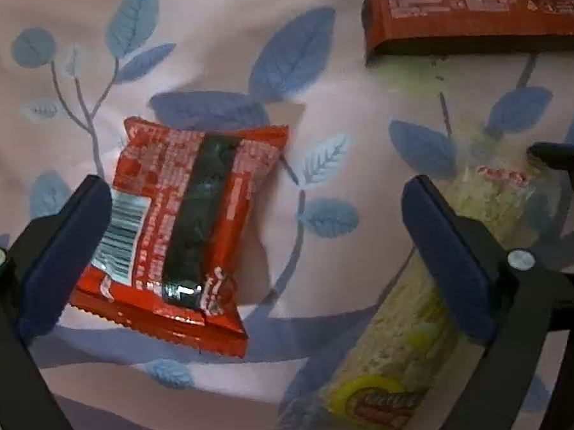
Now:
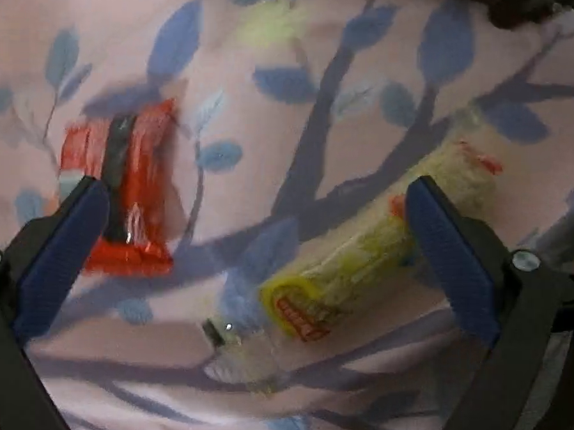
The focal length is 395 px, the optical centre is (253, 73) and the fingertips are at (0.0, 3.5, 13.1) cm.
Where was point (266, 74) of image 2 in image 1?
[404, 130]
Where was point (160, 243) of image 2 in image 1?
[234, 314]
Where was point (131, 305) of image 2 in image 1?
[167, 365]
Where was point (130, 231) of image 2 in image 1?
[205, 300]
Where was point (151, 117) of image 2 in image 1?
[258, 151]
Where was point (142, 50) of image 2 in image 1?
[248, 50]
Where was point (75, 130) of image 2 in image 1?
[145, 135]
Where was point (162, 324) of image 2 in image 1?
[203, 392]
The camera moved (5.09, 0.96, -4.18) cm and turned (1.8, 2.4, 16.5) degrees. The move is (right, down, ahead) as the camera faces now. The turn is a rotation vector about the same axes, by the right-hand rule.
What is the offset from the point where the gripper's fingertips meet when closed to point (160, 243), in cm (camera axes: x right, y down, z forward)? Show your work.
Same point in image 1: (234, 314)
Lens distortion: too large to triangulate
Depth by eye ≈ 14.9 cm
Right of the camera ≈ -3.9 cm
Down from the camera ≈ 7.1 cm
From the fingertips = (right, down, depth) - fingertips = (-3.9, 7.1, 14.9) - (0.0, 3.5, 13.1) = (-3.9, 3.6, 1.8) cm
Between the fingers? no
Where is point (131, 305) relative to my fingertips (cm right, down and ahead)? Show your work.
Same point in image 1: (167, 365)
Lens distortion: too large to triangulate
Depth by eye ≈ 14.7 cm
Right of the camera ≈ -5.4 cm
Down from the camera ≈ 10.3 cm
From the fingertips = (right, down, depth) - fingertips = (-5.4, 10.3, 14.7) - (0.0, 3.5, 13.1) = (-5.4, 6.8, 1.6) cm
Between the fingers? no
